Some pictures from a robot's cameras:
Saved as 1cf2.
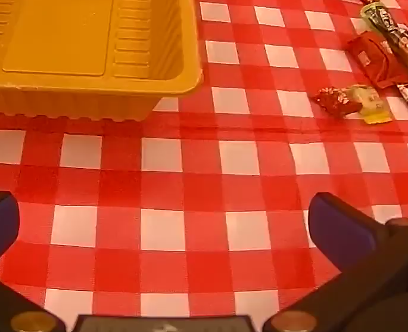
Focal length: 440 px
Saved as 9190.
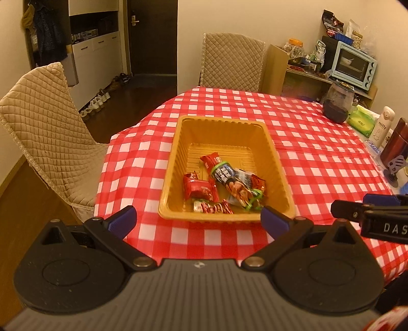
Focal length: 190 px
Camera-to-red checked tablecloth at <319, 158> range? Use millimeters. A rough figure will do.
459 millimeters
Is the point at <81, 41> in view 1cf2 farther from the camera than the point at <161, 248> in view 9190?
yes
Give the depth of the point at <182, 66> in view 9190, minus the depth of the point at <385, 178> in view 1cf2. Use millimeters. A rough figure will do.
1101 millimeters
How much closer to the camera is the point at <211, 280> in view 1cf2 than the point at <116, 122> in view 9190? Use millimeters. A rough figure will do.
1651 millimeters
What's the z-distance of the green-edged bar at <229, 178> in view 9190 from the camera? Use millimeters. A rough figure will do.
340 millimeters
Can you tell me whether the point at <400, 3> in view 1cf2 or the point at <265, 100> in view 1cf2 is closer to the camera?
the point at <265, 100> in view 1cf2
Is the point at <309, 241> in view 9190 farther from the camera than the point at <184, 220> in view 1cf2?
no
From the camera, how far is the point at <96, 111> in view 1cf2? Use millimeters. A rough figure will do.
294 millimeters
